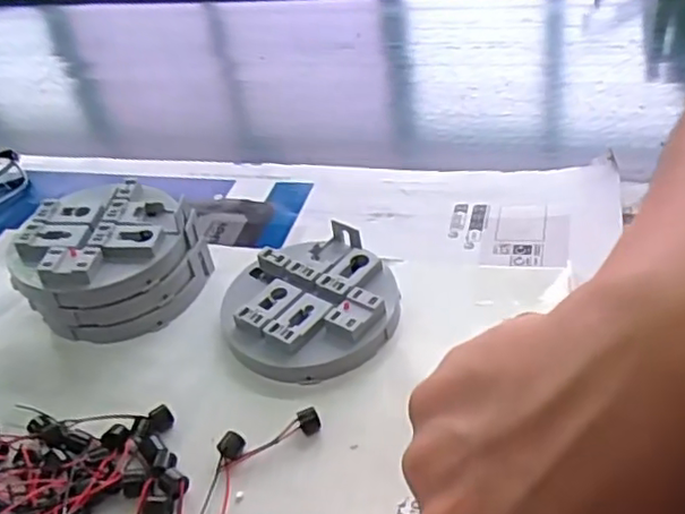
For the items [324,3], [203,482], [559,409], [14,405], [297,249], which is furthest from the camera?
[324,3]

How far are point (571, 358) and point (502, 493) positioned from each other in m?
0.042

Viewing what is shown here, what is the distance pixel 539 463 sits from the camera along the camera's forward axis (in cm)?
18.5

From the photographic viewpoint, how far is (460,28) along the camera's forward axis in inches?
29.10

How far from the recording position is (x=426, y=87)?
693mm

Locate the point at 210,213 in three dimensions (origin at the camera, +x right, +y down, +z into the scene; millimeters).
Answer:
(-97, -32, 515)

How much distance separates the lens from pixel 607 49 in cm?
64.9

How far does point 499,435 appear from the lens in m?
0.194

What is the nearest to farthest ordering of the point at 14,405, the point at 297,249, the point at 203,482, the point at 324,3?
the point at 203,482
the point at 14,405
the point at 297,249
the point at 324,3

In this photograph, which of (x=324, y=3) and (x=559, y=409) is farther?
(x=324, y=3)

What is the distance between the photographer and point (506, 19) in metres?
0.748

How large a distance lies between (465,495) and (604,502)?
0.120ft

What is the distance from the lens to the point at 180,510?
1.098 feet

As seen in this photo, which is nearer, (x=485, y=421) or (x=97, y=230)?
(x=485, y=421)

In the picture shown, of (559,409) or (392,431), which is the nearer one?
(559,409)

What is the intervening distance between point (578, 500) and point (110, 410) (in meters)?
0.276

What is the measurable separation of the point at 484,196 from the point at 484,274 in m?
0.079

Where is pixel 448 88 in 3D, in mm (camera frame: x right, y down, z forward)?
(105, -165, 679)

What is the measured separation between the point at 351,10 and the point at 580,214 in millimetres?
511

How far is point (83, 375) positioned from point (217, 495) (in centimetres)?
12.6

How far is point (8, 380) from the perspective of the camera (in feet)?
1.367

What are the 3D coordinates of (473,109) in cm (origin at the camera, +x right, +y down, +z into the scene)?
(13.3, -15.0, 69.8)

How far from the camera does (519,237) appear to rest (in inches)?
17.55
